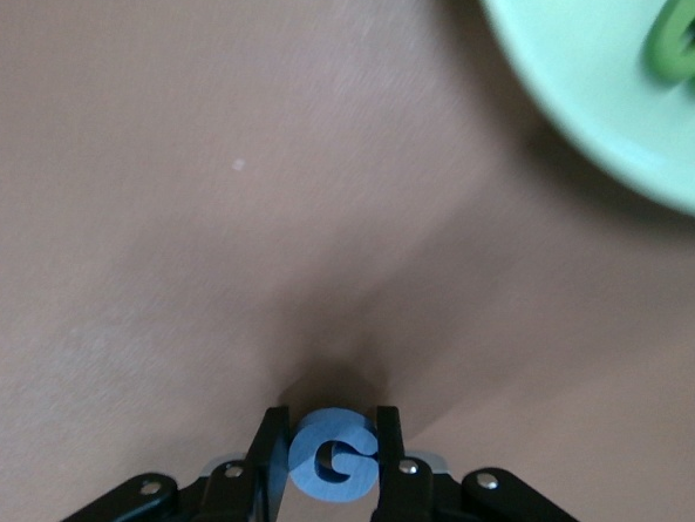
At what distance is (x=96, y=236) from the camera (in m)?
0.150

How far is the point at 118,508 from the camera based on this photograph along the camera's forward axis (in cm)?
10.1

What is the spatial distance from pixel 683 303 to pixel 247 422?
0.524ft

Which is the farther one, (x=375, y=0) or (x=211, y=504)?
(x=375, y=0)

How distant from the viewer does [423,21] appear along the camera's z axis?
5.46 inches

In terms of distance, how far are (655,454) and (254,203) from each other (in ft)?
0.569

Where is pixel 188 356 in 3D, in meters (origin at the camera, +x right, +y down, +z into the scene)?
(-0.055, 0.033, 0.157)

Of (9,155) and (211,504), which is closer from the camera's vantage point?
(211,504)

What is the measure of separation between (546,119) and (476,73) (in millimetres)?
27

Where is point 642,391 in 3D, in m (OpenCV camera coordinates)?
(0.108, 0.048, 0.161)

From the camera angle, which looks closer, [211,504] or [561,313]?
[211,504]

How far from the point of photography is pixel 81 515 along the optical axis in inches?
3.93

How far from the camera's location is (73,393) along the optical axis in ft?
0.521

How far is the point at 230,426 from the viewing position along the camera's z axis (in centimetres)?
16.1

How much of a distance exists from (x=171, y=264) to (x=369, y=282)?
6.6 centimetres

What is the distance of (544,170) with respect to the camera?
0.146 m

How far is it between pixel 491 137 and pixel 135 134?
0.113m

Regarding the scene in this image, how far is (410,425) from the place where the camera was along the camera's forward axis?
6.38 inches

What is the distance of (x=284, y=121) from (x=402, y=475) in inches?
4.26

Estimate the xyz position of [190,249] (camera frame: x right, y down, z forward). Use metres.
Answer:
(-0.052, -0.004, 0.151)

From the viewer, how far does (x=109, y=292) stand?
0.153m

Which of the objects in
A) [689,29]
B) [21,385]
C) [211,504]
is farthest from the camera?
[21,385]

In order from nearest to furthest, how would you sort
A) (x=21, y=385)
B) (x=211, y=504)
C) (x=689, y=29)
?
(x=211, y=504) → (x=689, y=29) → (x=21, y=385)
